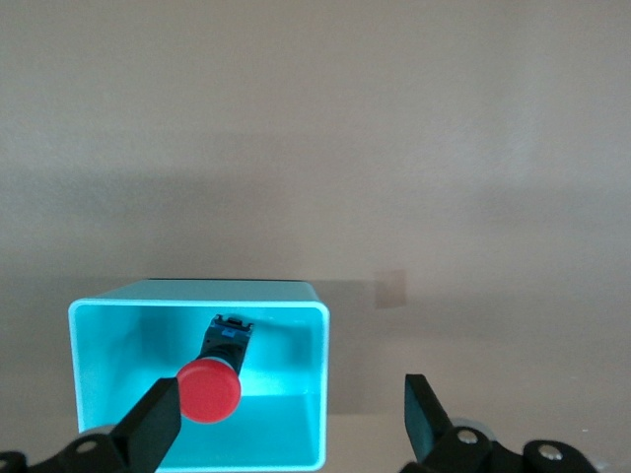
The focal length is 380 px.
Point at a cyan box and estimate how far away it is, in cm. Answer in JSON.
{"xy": [197, 293], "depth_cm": 23.4}
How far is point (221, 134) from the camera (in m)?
0.264
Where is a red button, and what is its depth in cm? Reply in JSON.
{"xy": [209, 389], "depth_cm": 20.8}
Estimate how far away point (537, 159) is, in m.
0.278
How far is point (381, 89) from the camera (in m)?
0.264
